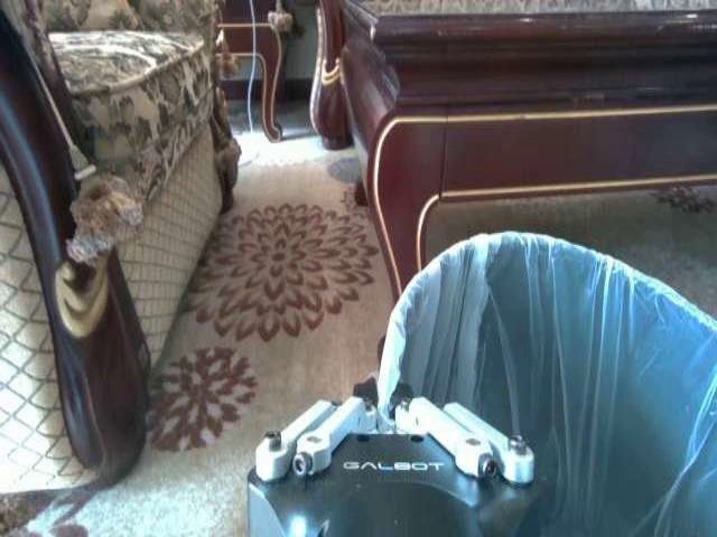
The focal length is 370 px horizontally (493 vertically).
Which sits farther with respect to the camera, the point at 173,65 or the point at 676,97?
the point at 173,65

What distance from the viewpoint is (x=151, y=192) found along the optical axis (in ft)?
2.17

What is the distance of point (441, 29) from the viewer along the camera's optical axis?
474 millimetres

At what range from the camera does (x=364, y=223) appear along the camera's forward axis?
1.24m

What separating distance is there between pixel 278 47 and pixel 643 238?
5.021 ft

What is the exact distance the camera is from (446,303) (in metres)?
0.25

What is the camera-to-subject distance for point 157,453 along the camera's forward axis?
0.65 metres

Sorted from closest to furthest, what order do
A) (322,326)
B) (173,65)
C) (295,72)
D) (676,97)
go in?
(676,97) → (173,65) → (322,326) → (295,72)

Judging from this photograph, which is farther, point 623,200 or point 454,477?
point 623,200

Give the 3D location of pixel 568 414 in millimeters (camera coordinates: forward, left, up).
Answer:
(270, -153, -82)

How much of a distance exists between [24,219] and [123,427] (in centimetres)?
28.1

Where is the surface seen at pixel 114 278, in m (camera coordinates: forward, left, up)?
(0.561, 0.384, -0.011)

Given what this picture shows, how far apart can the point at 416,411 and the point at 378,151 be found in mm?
449

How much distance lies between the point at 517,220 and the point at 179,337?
41.35 inches

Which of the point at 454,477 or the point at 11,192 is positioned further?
the point at 11,192

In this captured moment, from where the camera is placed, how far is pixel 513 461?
12.1cm

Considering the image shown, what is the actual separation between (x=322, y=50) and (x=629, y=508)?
1.65 meters

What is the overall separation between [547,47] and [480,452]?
518 millimetres

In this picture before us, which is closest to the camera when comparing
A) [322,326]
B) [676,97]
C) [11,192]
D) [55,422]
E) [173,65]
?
[11,192]

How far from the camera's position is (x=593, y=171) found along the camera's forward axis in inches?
24.43

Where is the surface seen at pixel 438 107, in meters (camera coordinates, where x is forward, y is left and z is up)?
(0.548, -0.114, 0.182)

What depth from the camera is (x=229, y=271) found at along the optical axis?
104.7 centimetres

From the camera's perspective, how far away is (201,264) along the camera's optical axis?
106.7cm
